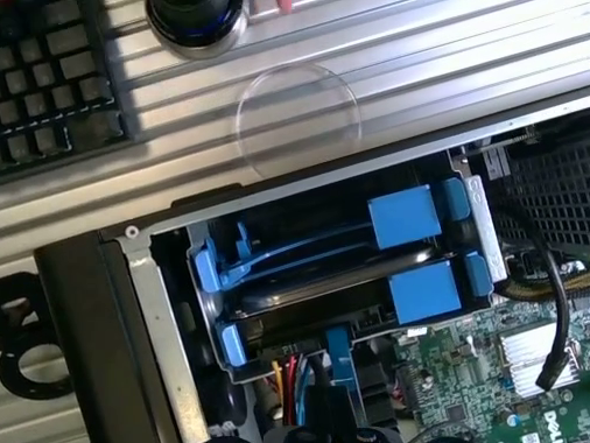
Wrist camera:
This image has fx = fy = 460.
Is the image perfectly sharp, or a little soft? A little soft
Which of the surface at (529, 145) and the surface at (1, 72) is the camera farther from? Seen from the camera, of the surface at (529, 145) and the surface at (1, 72) the further one is the surface at (1, 72).
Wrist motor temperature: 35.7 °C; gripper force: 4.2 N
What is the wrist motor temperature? 35.7 °C
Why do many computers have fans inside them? Fans move air through the computer to carry heat away from its parts.
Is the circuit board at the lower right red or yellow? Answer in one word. Green
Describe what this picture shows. An open computer case with drive bays, cables and a circuit board sits on a ridged metal surface, next to part of a keyboard.
Who's farther from the camera here, the surface at (258, 212) or the disk @ (315, 289)? Of the surface at (258, 212) and the disk @ (315, 289), the one sitting further away is the surface at (258, 212).
